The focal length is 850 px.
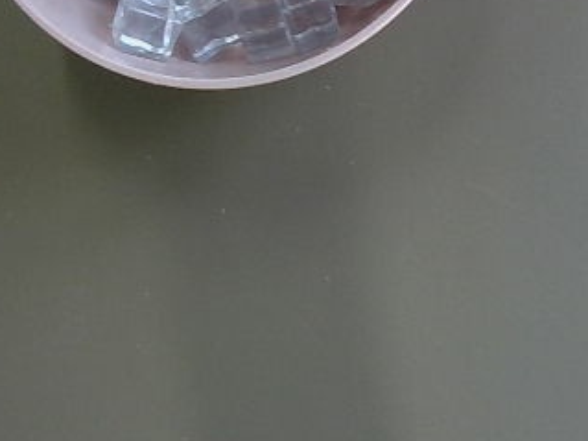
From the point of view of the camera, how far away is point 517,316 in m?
0.386

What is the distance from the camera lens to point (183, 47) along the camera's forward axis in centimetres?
34.9

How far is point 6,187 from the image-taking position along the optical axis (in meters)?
0.421

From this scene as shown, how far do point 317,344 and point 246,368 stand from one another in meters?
0.036

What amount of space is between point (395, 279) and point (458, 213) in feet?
0.137

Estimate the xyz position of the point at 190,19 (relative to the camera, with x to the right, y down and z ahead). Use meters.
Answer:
(-0.043, -0.083, 0.347)

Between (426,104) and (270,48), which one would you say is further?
(426,104)

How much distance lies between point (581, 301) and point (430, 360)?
0.073 meters

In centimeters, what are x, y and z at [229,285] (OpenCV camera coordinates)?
(-3.0, 3.0, 40.7)

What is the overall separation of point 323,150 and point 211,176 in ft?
0.180

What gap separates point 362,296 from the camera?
39.7 centimetres

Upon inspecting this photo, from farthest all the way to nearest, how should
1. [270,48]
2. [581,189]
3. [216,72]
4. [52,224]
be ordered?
[52,224]
[581,189]
[270,48]
[216,72]

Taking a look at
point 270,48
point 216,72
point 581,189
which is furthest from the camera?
point 581,189

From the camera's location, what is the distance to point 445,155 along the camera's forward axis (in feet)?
1.267

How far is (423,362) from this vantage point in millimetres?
395

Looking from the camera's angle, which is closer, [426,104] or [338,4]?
[338,4]

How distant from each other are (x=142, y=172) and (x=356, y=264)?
111mm

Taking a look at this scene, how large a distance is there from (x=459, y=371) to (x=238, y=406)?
104 millimetres

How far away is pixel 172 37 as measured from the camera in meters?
0.345

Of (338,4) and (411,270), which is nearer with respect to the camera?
(338,4)

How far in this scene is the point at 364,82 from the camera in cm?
39.0

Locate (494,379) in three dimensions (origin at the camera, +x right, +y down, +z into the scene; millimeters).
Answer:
(91, 71, 390)

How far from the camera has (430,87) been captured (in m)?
0.385
